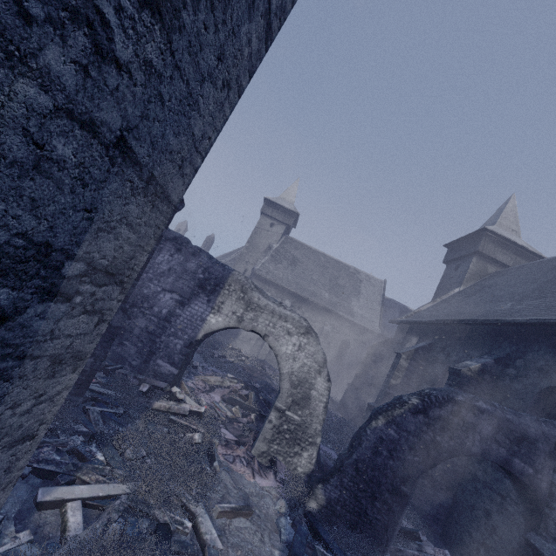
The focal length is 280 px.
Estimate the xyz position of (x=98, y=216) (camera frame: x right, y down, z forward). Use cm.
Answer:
(-140, -48, 218)

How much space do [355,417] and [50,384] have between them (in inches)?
714

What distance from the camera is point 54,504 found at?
3616 millimetres

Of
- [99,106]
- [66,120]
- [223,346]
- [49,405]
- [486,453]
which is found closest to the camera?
[66,120]

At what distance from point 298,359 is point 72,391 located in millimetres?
5282

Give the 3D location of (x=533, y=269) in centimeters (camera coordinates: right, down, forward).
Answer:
(1328, -44, 1452)

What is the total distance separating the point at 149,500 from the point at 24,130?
5.11 metres

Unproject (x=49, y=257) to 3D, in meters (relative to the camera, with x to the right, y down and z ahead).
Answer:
(-1.59, -0.14, 1.94)

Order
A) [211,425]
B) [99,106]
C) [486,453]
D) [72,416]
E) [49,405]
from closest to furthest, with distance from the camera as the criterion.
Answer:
[99,106] < [49,405] < [72,416] < [486,453] < [211,425]

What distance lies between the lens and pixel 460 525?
26.5 ft

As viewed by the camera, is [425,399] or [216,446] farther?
[216,446]

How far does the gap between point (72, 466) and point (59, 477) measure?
24cm

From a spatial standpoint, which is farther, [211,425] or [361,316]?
[361,316]

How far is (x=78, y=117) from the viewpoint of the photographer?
167 cm

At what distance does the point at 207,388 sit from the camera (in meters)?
10.9

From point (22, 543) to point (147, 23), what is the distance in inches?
199

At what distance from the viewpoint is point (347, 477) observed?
630cm

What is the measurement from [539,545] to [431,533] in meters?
4.66

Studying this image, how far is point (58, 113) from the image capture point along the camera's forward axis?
1.55 m

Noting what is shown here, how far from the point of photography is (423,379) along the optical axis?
1312cm

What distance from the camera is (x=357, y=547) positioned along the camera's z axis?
5.48 m

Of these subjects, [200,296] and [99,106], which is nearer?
[99,106]

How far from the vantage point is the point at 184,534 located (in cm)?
417
